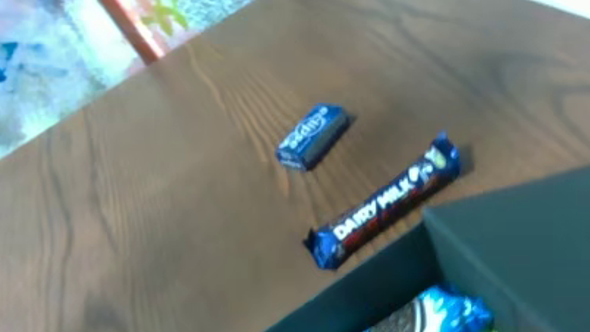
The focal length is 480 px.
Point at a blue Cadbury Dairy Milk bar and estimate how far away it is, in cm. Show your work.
Location: (301, 150)
Endpoints: (288, 165), (339, 106)
Size in pixels = sqrt((339 - 288)^2 + (165 - 106)^2) = 78 px
Real size: about 8.1 cm
Distance = focal length * real size / size in pixels = 480 * 8.1 / 78 = 49.8 cm
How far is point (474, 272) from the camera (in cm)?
25.7
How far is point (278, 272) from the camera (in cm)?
40.6
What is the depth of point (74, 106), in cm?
82.2
